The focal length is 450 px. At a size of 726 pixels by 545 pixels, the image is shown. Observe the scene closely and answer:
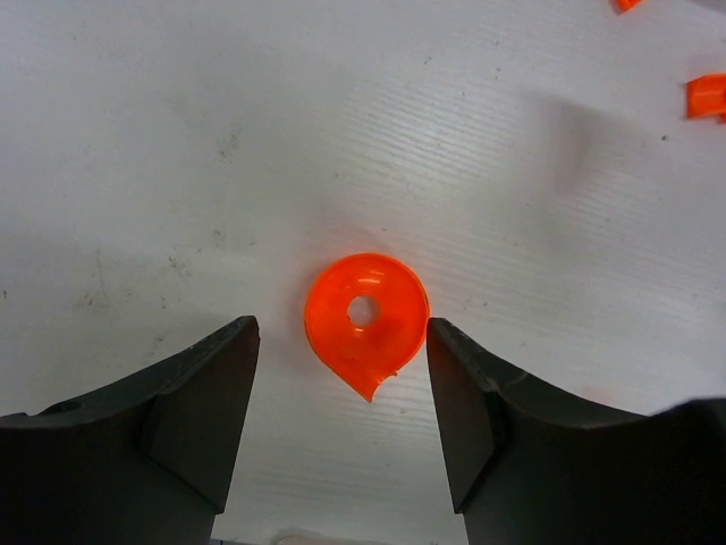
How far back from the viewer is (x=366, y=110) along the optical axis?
173mm

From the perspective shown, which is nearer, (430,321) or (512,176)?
(430,321)

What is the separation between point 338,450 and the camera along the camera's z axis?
0.188 meters

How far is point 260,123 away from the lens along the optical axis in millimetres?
168

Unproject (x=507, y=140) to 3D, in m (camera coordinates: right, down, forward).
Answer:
(0.059, -0.057, 0.182)

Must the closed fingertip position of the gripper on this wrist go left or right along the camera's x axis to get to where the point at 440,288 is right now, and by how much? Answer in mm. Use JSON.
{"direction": "right", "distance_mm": 37}

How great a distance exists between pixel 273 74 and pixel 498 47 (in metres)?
0.090

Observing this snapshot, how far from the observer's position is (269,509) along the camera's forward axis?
0.186 metres

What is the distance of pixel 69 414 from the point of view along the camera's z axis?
0.229 feet

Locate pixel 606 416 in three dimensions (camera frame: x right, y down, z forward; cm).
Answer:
(3.8, 2.2, 6.9)

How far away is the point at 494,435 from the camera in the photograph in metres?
0.080

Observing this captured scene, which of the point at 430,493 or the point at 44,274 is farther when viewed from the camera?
the point at 430,493

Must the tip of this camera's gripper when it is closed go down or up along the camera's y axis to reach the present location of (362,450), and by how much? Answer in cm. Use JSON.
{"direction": "down", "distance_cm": 5.7}

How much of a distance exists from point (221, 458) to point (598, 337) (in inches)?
6.56

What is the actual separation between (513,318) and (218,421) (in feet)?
0.430

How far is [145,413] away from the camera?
0.240 feet

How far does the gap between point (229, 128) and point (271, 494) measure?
0.489 ft

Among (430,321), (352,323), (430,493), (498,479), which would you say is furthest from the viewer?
(430,493)

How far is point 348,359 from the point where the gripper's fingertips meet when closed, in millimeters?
22

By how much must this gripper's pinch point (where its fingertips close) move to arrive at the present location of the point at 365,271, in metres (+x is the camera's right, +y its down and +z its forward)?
(0.006, -0.019, 0.012)

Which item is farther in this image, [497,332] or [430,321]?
[497,332]

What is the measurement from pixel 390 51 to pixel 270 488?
0.603 ft

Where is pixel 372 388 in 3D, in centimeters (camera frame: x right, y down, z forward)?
(0.3, 4.2, 17.0)

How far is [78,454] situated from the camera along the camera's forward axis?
0.180 feet

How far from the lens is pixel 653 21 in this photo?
0.605 ft

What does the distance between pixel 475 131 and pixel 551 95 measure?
0.036m

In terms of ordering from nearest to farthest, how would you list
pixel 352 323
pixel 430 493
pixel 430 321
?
pixel 430 321 → pixel 352 323 → pixel 430 493
